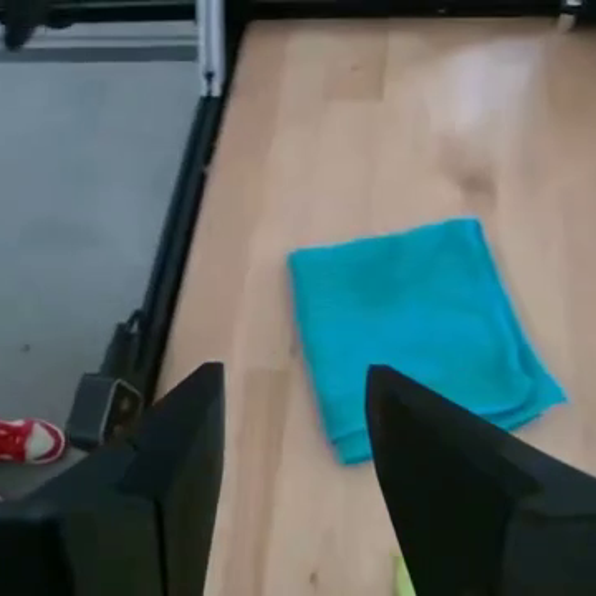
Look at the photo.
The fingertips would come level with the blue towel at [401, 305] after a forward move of 0.268 meters.
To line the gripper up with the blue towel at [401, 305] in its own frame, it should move 0.091 meters to the right and 0.086 meters down.
